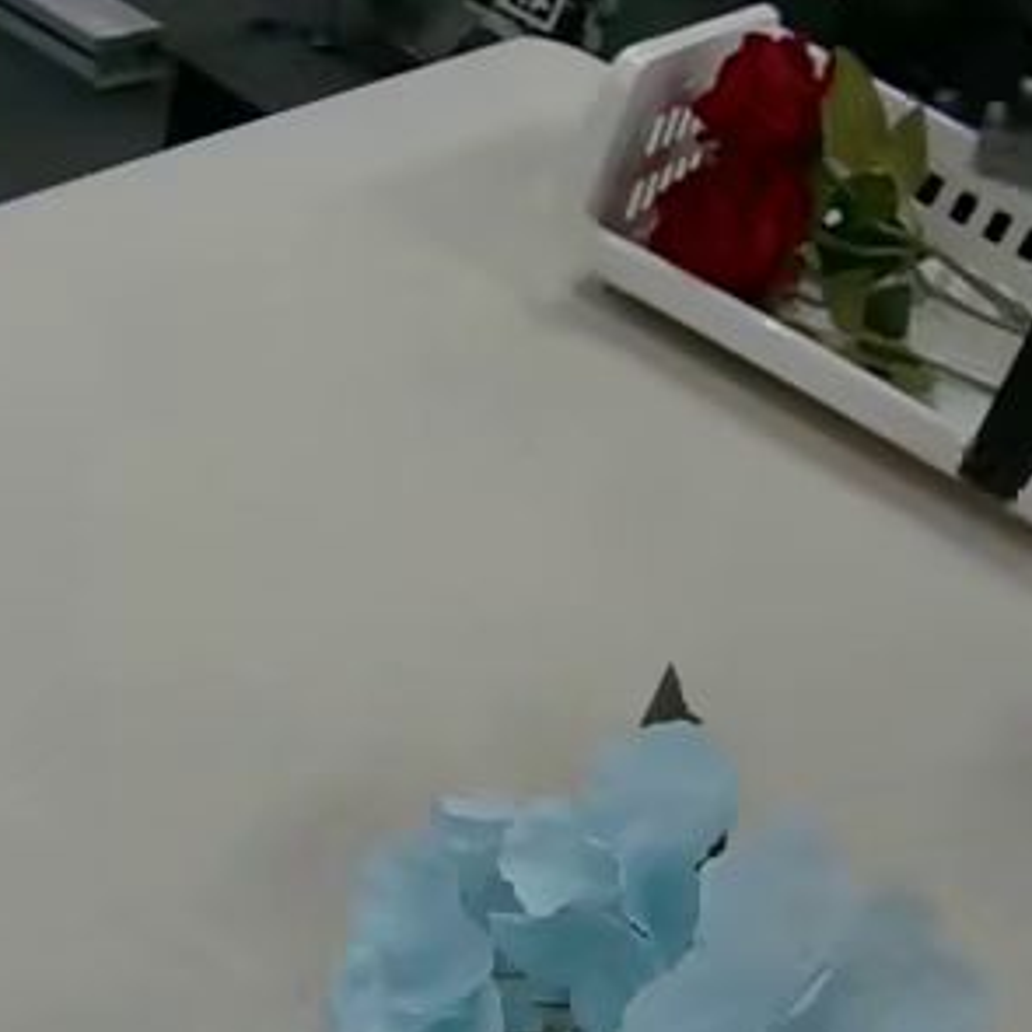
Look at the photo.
For the flower at (760, 96), is its width over 10 centimeters? Return a boolean. -> False
How far is the flower at (760, 96) from where the picture was taken? -> ~76.1 centimeters.
